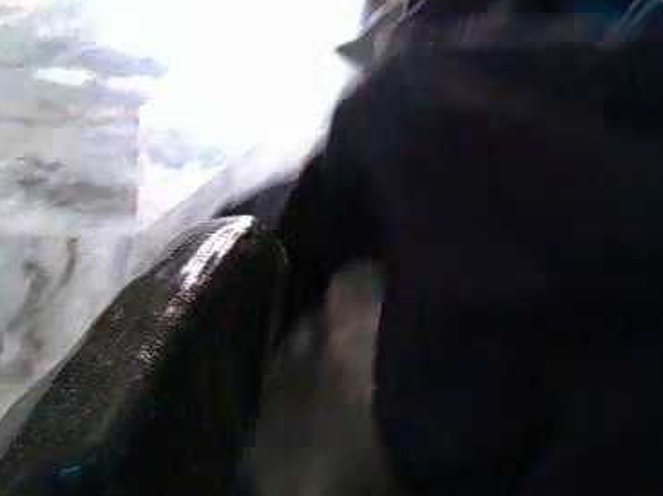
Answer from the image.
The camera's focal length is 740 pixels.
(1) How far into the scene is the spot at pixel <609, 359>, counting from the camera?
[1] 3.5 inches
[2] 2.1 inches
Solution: [1] 3.5 inches
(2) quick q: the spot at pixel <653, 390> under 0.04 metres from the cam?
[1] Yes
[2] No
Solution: [2] No
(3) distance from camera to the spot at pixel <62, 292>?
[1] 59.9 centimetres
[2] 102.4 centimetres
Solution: [2] 102.4 centimetres
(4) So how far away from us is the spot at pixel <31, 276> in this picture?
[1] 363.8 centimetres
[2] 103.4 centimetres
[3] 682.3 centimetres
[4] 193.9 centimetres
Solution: [2] 103.4 centimetres
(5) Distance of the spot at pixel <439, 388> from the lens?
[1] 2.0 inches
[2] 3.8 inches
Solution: [2] 3.8 inches
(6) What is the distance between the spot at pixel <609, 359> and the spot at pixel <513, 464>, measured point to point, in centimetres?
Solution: 1.9 centimetres
